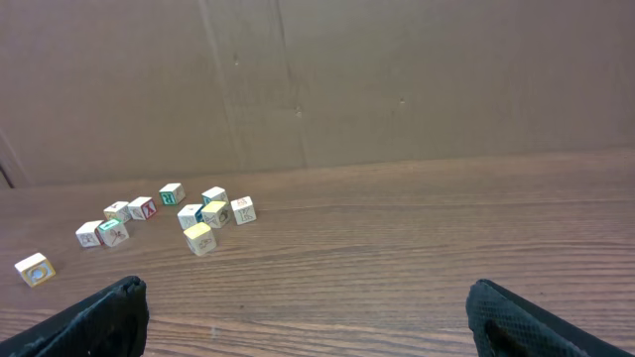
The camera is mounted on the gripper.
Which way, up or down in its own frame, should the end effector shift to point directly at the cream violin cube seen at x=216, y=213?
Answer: Down.
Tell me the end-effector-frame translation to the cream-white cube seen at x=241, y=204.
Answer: Left: 11.5 cm, down: 17.2 cm and forward: 36.0 cm.
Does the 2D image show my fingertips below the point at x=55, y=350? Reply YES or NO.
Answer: NO.
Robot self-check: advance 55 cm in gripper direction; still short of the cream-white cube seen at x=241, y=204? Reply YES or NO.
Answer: NO.
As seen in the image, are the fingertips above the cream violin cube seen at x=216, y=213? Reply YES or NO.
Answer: NO.
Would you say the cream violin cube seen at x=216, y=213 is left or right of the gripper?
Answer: Left.
